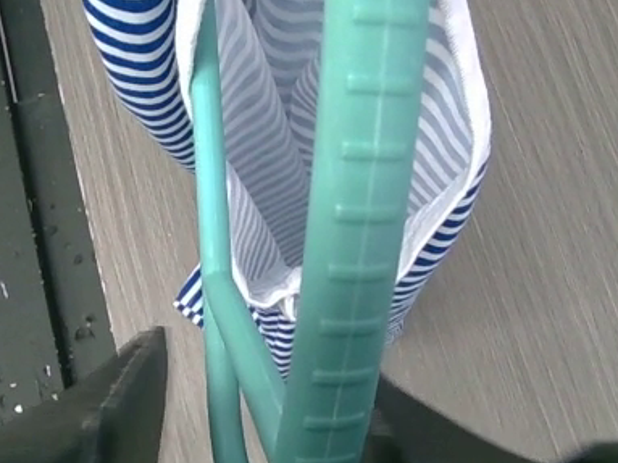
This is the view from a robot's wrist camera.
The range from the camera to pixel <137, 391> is 10.5 centimeters.
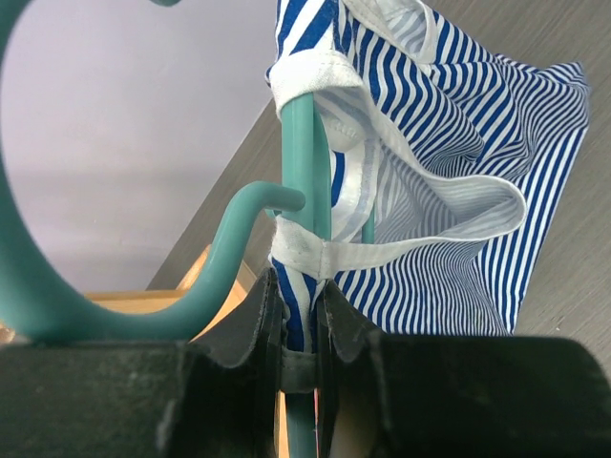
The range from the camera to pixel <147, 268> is 73.1 centimeters.
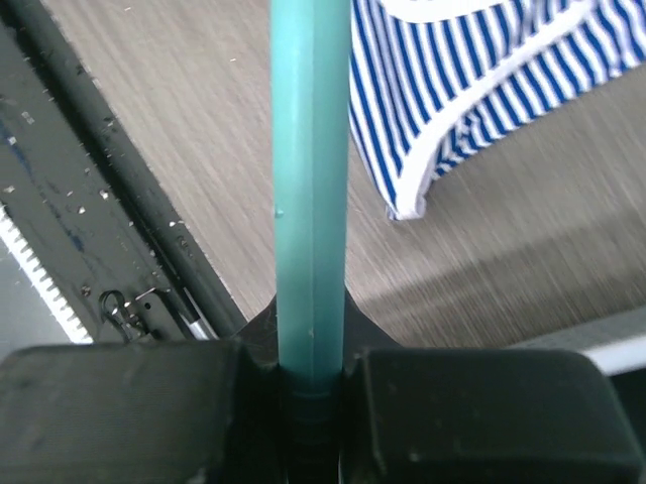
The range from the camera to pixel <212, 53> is 29.2 centimeters.
